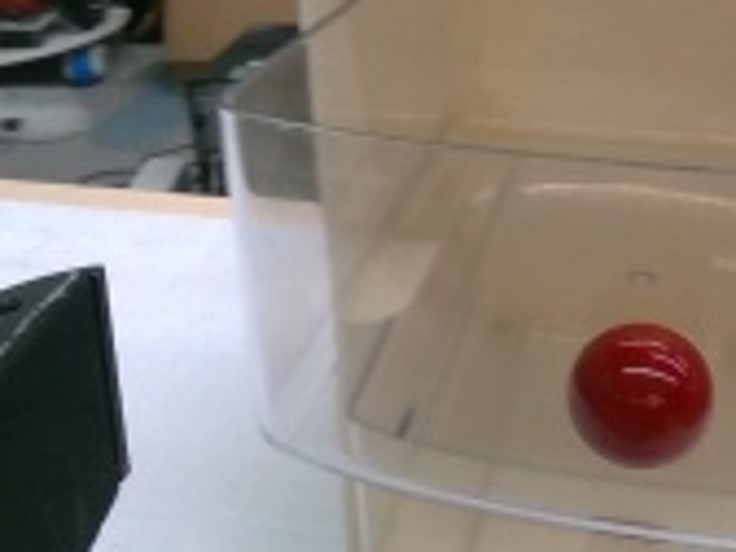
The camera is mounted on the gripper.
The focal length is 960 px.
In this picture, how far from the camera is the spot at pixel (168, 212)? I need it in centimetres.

48.6

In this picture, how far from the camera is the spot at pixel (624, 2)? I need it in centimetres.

28.2

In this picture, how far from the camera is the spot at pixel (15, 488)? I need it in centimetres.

7.8

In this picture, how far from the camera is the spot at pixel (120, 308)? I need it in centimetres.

40.2

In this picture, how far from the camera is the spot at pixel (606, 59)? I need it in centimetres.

28.8

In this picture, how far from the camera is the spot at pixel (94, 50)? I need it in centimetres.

252.9

